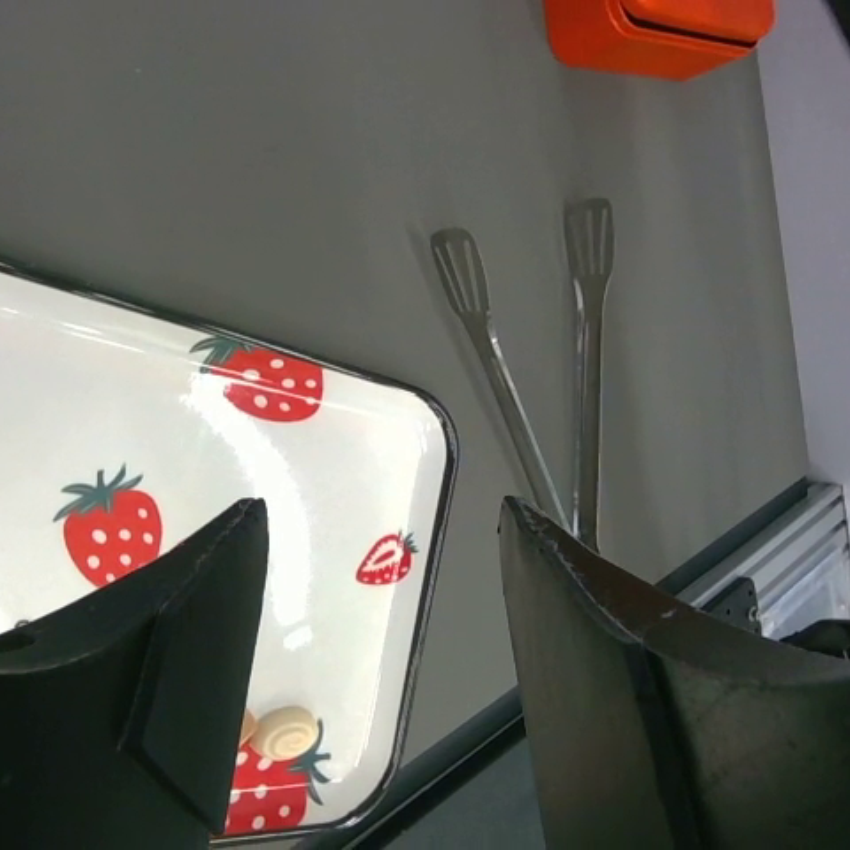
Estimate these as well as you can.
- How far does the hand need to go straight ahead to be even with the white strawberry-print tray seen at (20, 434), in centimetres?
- Close to 11.6 cm.
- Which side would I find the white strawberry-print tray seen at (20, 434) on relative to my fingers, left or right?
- Left.
